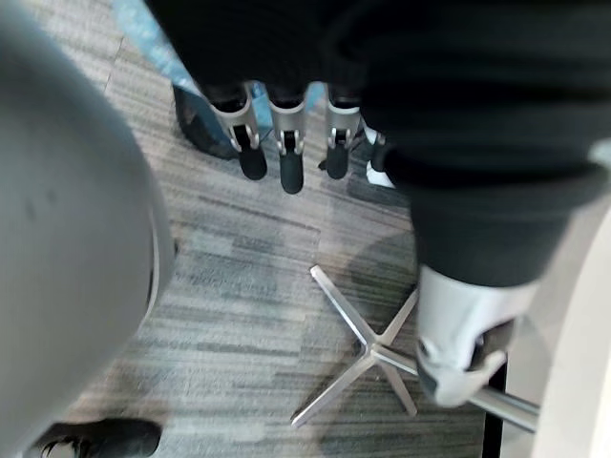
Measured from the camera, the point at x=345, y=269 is 700 millimeters away.
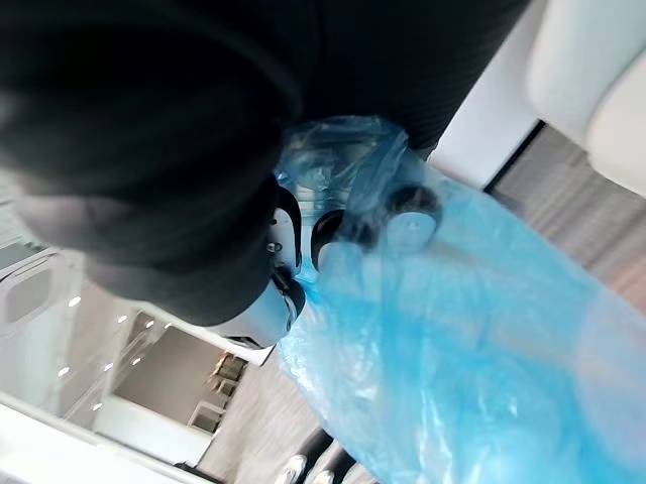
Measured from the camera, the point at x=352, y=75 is 76 millimeters away.
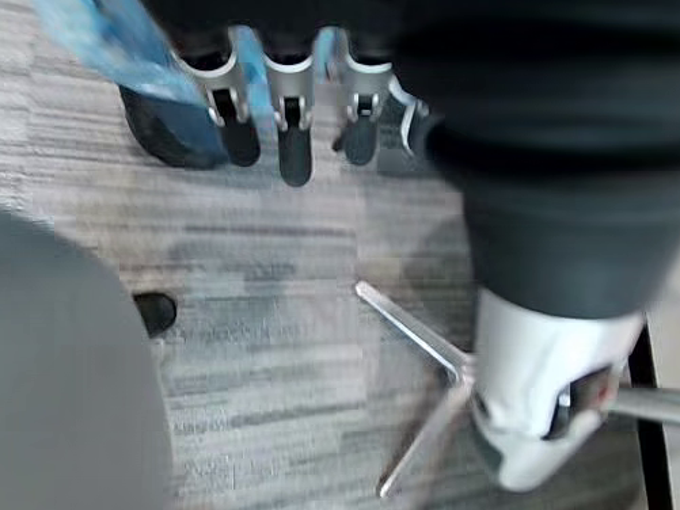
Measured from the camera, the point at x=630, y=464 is 881 millimeters away.
